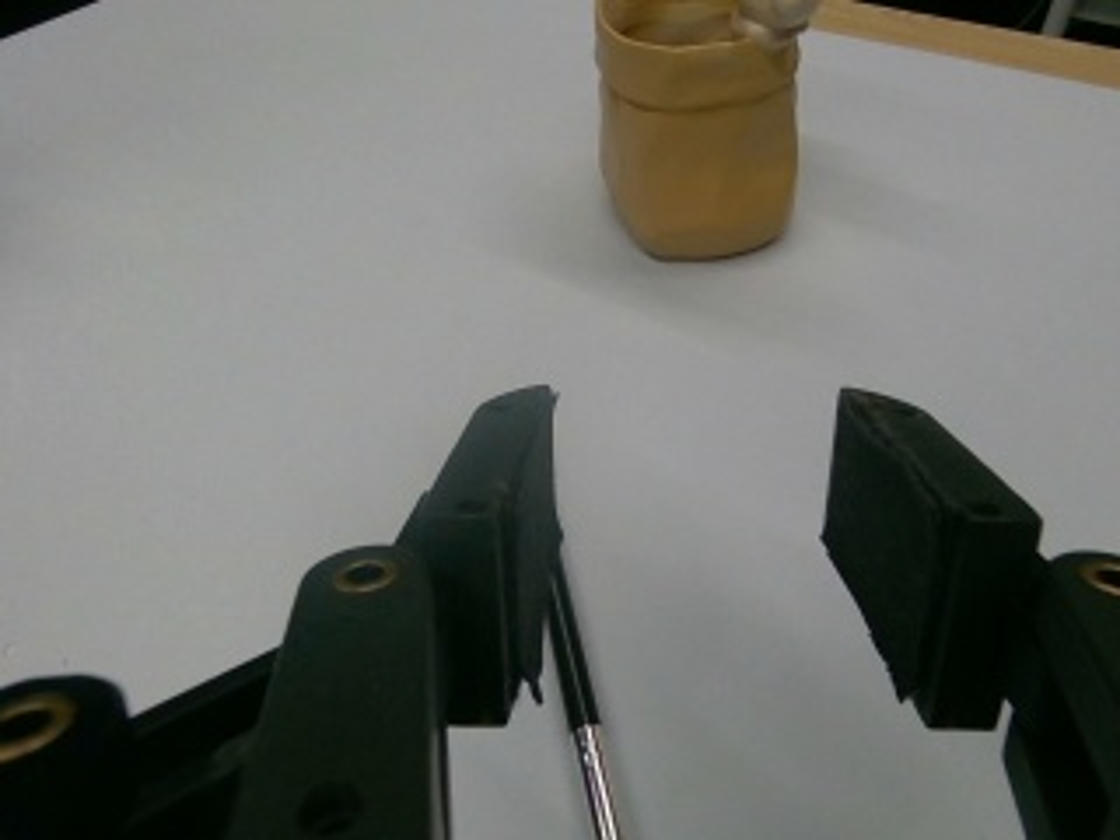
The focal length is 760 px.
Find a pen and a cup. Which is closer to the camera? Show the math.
Pen: at (575, 684), depth ≈ 17.9 cm
Cup: at (694, 134), depth ≈ 24.8 cm
Depths: 17.9 < 24.8
Closer: pen
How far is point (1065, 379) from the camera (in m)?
0.237
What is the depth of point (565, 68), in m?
0.400
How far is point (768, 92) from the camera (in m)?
0.244
